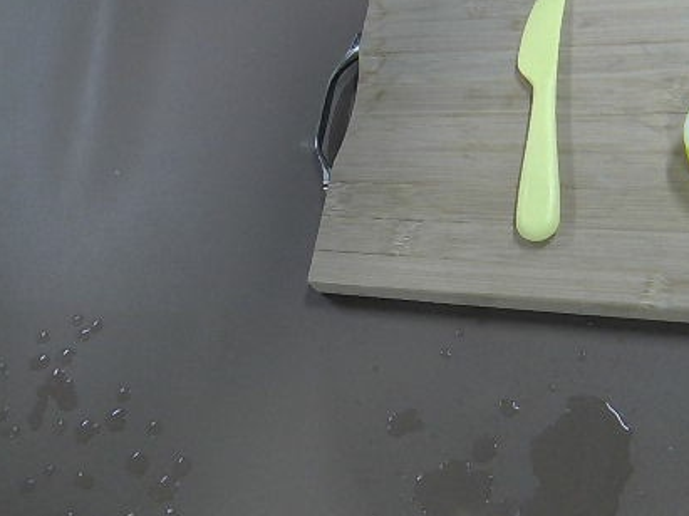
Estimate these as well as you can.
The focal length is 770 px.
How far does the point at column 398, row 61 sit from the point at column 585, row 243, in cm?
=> 16.8
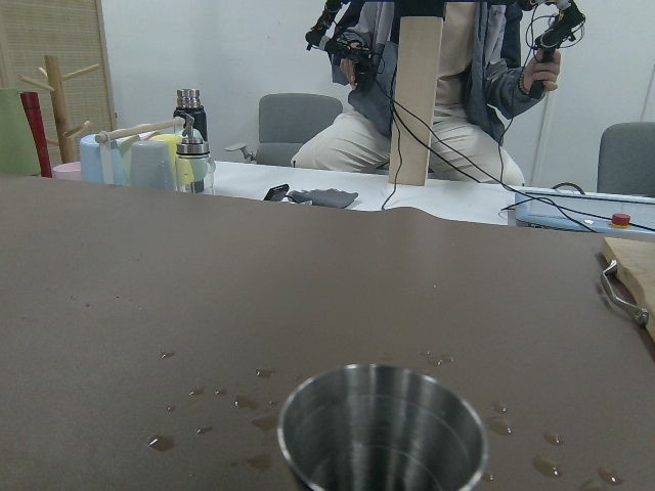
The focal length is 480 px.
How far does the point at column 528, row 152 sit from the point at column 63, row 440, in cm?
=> 247.2
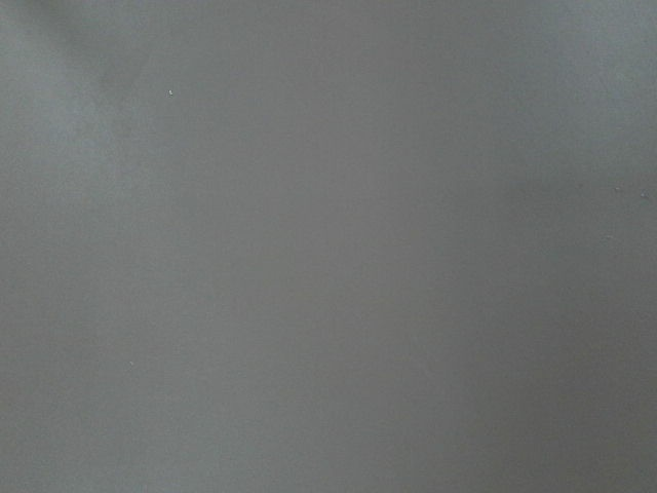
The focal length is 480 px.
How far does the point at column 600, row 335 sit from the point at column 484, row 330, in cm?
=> 9.2
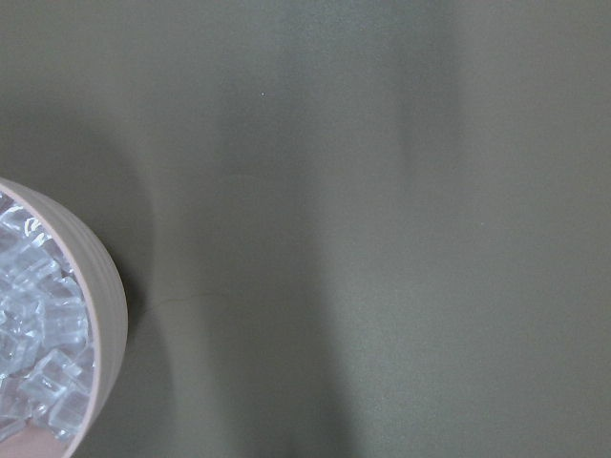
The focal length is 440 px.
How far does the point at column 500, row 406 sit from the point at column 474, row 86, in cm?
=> 22.3
